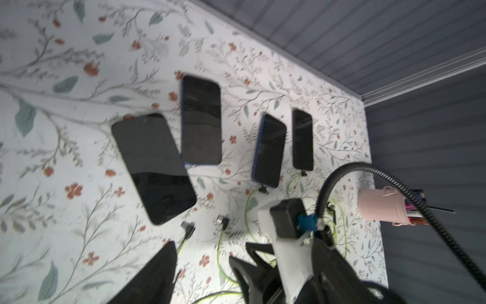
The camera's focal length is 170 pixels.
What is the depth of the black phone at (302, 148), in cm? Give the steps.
Actual span ~ 14.6 cm
Opposite edges: (301, 110), (303, 170)
Apparent span = sqrt((303 - 301)**2 + (170 - 110)**2) = 60 px
Depth = focal length * actual span / apparent span = 170 * 14.6 / 60 = 41.4 cm
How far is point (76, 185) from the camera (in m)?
0.20
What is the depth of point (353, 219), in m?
0.52
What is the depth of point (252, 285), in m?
0.19
